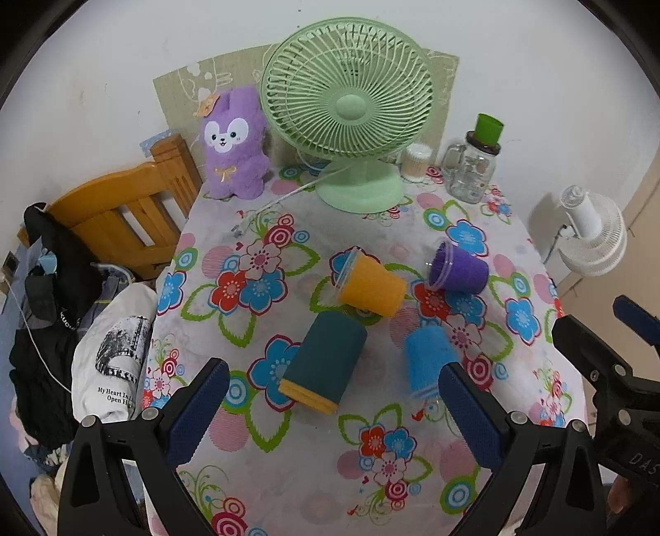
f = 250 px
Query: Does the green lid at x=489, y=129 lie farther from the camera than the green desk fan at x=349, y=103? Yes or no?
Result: yes
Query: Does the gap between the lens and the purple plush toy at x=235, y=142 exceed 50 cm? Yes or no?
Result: no
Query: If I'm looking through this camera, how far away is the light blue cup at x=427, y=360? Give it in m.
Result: Maybe 0.248 m.
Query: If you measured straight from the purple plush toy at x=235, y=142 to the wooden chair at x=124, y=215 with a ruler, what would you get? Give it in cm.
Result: Around 46.9 cm.
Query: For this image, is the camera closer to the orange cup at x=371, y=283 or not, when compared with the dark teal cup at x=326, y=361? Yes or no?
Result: no
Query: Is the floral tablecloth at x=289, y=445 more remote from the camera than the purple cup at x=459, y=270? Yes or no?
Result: no
